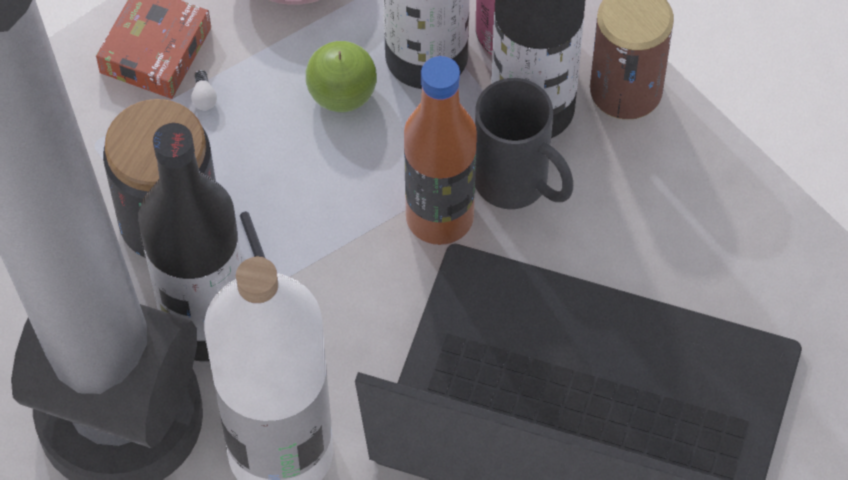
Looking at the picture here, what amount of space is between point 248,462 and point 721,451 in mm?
390

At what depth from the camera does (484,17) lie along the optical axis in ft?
7.037

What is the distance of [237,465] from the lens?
1.959m

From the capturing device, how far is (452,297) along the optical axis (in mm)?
2060

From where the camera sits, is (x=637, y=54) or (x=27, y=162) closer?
(x=27, y=162)

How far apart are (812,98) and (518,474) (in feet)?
4.237

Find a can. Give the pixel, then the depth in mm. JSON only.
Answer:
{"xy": [630, 56], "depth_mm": 2064}

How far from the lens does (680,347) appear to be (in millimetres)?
2036

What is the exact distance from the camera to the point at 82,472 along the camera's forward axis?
1961 mm

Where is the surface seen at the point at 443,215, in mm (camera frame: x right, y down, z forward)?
(17, -21, 2052)

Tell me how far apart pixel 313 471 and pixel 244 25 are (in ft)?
1.518

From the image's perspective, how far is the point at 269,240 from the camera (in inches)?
82.69

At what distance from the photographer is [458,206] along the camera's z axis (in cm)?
204.7

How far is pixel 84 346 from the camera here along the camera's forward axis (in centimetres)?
179.0

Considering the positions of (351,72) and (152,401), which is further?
(351,72)

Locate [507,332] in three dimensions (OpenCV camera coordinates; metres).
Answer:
(0.071, 0.078, 2.043)

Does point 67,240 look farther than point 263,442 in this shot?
No

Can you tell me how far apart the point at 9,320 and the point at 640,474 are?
0.590 m

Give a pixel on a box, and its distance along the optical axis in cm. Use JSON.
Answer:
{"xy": [154, 44], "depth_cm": 216.3}
